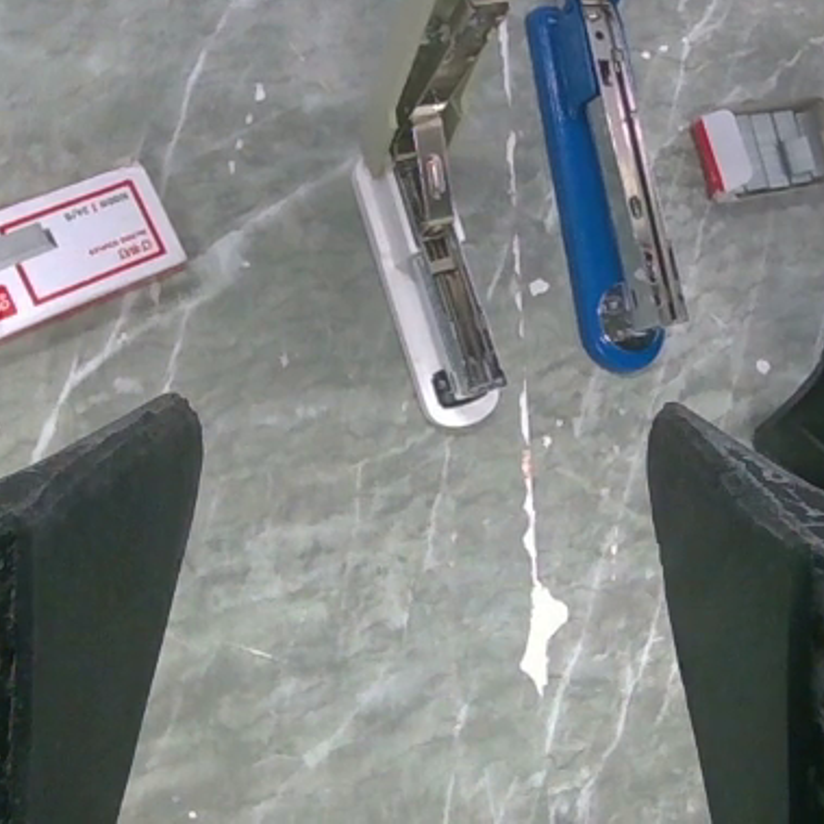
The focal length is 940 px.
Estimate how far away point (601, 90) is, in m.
0.366
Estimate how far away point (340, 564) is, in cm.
32.4
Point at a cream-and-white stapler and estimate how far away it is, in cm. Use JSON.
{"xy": [442, 216], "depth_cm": 32.5}
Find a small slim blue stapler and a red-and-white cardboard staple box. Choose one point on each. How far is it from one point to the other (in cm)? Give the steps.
Small slim blue stapler: pixel (601, 196), depth ~ 37.2 cm
Red-and-white cardboard staple box: pixel (57, 257), depth ~ 29.0 cm
Offset in the image plane ~ 18.3 cm
Depth offset = 37.2 - 29.0 = 8.2 cm
Total distance = sqrt(offset in the image plane**2 + depth offset**2) = sqrt(18.3**2 + 8.2**2) = 20.1 cm
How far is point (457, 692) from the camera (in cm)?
33.2
